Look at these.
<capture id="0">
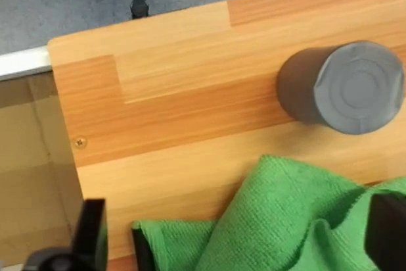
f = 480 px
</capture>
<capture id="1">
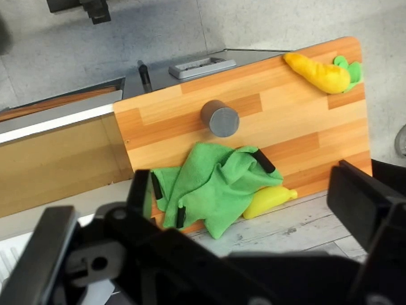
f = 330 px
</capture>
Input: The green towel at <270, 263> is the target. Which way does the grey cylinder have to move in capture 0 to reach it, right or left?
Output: Left.
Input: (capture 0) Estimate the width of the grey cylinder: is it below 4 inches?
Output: Yes.
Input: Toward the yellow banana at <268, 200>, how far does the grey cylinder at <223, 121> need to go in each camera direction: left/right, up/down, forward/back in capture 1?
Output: Right: 3.2 inches / down: 4.9 inches / forward: 3.0 inches.
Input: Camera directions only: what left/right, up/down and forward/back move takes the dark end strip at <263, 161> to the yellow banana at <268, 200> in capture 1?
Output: Right: 0.5 inches / down: 2.6 inches / forward: 0.9 inches.
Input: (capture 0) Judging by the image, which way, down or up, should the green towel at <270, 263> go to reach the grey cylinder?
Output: Up.
